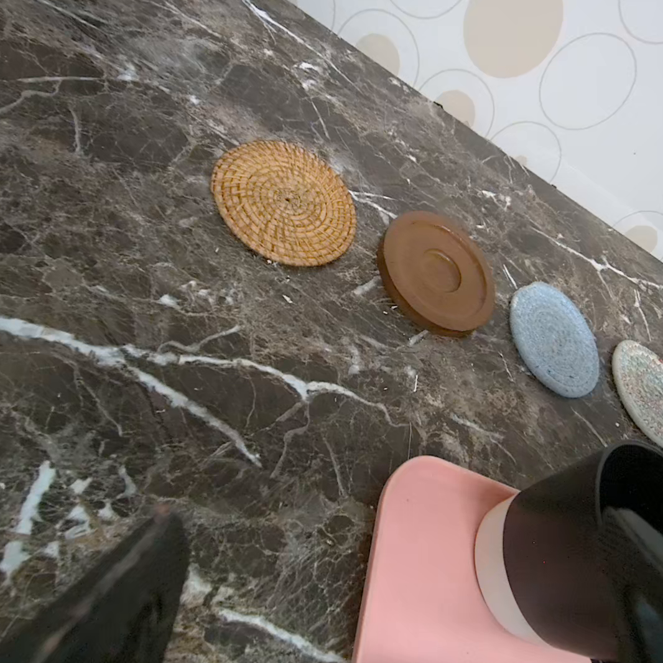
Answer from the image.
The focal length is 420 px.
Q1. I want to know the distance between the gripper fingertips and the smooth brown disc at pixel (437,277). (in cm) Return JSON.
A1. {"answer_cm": 26.3}

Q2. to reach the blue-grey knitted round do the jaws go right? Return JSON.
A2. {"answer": true}

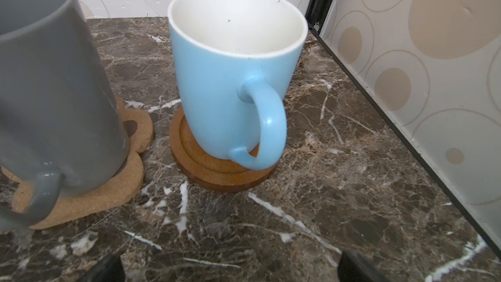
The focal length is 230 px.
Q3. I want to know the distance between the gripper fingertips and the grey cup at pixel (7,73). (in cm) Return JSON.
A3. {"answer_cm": 11.7}

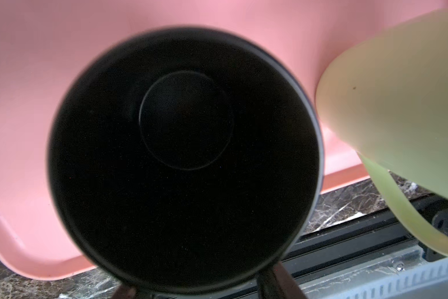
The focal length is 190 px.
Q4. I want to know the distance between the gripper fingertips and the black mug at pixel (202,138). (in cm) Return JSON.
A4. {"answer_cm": 7.8}

